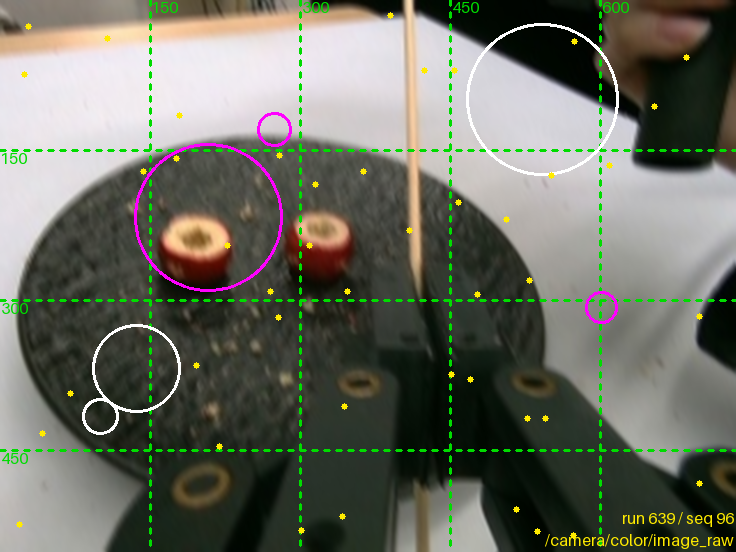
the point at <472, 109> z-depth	0.418 m
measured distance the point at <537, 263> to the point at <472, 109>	0.192 m
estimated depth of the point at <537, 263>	0.280 m
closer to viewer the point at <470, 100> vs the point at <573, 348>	the point at <573, 348>
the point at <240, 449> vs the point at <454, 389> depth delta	0.080 m
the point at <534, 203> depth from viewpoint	0.326 m
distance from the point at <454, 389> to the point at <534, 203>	0.277 m
